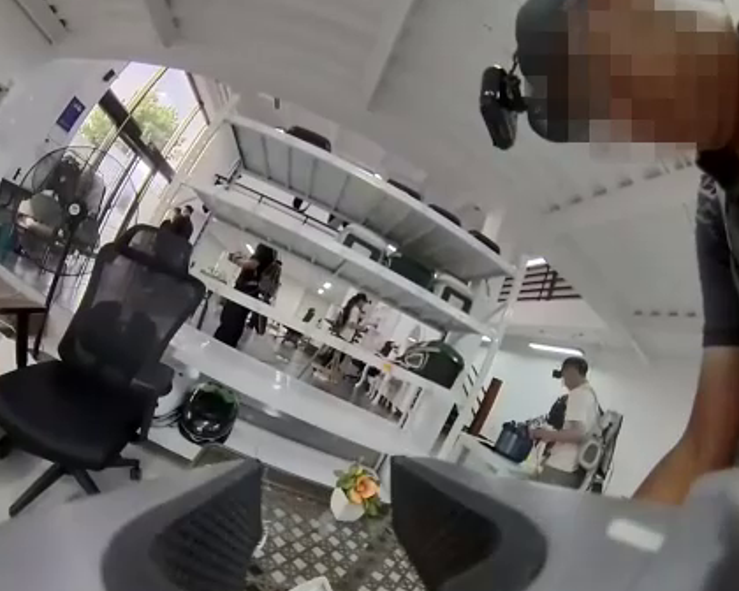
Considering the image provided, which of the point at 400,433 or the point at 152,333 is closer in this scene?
the point at 152,333

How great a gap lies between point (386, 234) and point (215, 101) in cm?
636.5

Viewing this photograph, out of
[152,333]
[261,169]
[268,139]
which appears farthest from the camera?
[261,169]

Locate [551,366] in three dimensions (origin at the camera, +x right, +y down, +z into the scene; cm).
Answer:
(374.6, 133.3, 484.7)

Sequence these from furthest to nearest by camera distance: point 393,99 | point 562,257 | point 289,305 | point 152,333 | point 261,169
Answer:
point 289,305 → point 562,257 → point 393,99 → point 261,169 → point 152,333

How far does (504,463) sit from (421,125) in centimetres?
262.0

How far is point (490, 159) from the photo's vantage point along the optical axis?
83.90 inches

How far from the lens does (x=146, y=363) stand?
2.609 feet

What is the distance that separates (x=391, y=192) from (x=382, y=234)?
0.601m

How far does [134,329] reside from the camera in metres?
0.805

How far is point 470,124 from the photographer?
1.883 metres

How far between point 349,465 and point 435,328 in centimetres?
125.2

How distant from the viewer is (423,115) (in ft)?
6.520

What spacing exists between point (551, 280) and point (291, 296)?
6.293 m

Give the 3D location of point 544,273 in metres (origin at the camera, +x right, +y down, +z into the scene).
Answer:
(3.407, -0.493, 4.845)

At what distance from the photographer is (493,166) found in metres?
2.186

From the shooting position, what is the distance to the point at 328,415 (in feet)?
4.443

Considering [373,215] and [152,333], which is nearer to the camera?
[152,333]

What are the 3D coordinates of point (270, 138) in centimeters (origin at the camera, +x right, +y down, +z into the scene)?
(-48.9, -83.9, 124.2)

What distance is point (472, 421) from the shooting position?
14.621ft

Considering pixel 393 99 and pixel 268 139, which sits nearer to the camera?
pixel 268 139

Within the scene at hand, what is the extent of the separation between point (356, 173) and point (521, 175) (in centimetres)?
164.0

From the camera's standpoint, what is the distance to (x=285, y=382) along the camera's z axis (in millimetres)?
1545
